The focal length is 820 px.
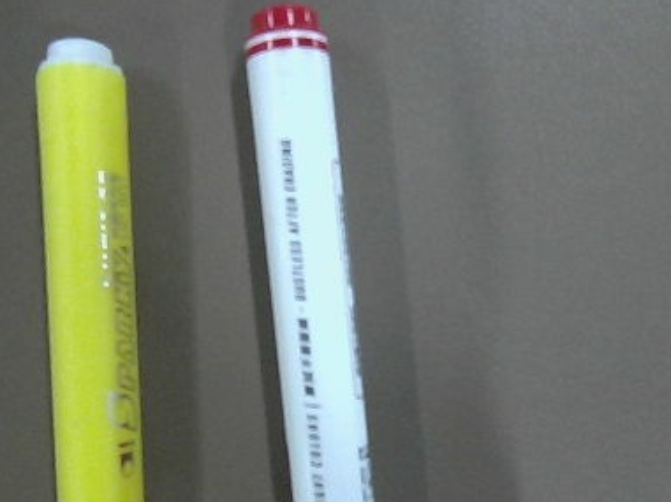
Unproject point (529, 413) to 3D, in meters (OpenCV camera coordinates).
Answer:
(0.039, 0.033, 0.162)

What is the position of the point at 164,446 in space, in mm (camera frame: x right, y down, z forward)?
(-34, 38, 160)

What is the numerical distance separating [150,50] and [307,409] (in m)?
0.08

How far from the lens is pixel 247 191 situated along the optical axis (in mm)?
163

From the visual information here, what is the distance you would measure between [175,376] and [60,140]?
49 millimetres

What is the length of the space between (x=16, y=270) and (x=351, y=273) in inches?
2.55

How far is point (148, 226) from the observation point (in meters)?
0.16

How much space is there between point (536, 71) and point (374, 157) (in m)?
0.04

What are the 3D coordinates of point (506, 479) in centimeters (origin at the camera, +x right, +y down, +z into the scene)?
(3.4, 4.6, 16.1)

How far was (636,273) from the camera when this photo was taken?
0.16 metres

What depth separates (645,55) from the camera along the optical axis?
0.547 feet

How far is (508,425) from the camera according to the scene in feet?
0.53

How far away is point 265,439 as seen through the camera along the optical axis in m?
0.16

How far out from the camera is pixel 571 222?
0.16 meters

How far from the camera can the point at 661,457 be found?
0.16 meters

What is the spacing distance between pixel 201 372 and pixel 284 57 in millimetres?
62

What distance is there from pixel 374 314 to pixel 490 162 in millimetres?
38

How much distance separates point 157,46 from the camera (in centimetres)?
16.4
